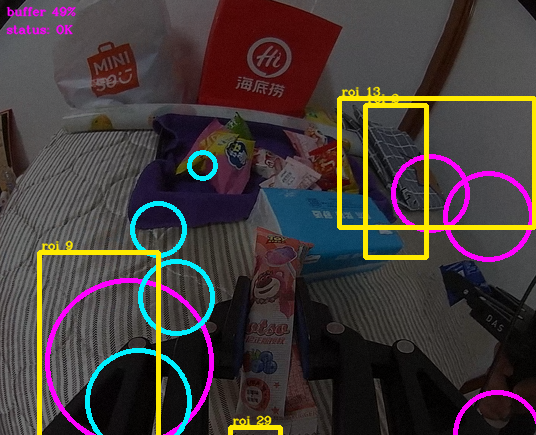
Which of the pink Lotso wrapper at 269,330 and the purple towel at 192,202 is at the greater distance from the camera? The purple towel
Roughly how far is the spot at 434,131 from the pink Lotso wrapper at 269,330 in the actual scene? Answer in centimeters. 83.0cm
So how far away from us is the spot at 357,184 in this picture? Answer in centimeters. 37.2cm
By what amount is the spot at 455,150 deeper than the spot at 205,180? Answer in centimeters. 24.1cm
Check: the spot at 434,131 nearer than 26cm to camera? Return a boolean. False
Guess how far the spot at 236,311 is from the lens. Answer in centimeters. 8.5cm
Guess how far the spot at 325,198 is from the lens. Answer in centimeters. 23.7cm
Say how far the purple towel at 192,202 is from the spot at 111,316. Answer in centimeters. 13.0cm
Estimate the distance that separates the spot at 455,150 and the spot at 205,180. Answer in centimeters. 72.9cm
